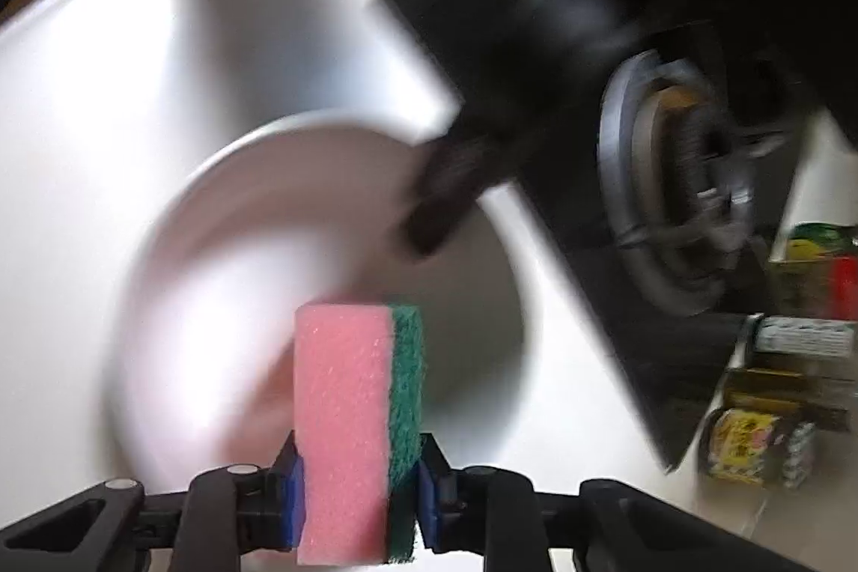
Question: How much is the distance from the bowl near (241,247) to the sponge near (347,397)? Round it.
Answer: 12 centimeters

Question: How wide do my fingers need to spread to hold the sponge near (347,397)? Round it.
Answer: 3 centimeters

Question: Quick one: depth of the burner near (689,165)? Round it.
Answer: 32 centimeters

